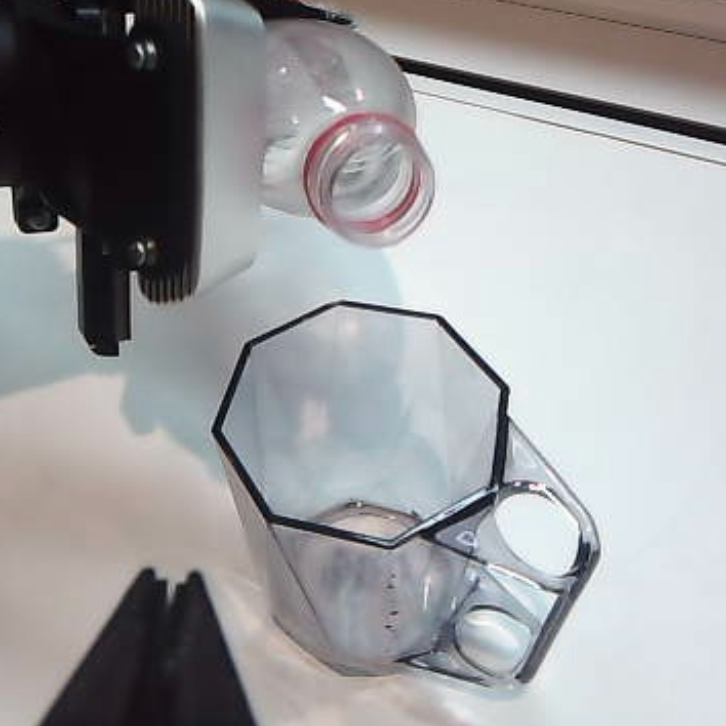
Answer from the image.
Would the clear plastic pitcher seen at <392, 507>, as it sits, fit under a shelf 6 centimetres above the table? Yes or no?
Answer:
No
